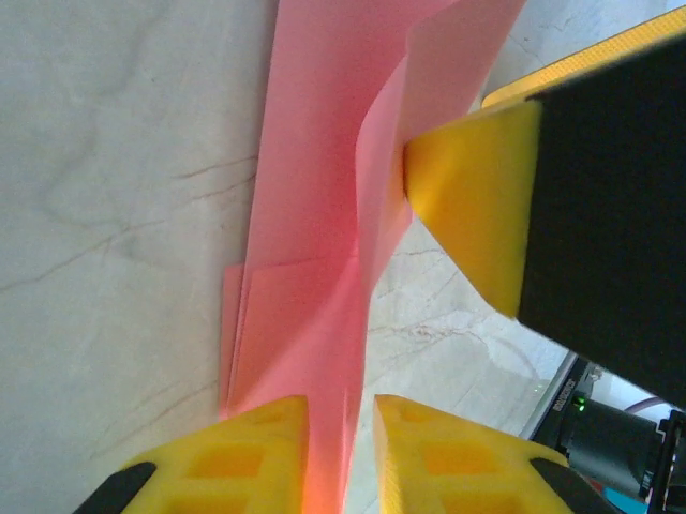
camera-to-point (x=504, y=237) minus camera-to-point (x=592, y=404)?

-28.5 cm

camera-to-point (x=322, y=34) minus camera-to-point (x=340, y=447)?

-3.3 cm

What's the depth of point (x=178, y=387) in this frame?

7.9 cm

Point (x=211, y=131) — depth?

7.5 cm

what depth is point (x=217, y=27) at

7.1 cm

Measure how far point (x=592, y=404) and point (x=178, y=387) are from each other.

37.7 cm

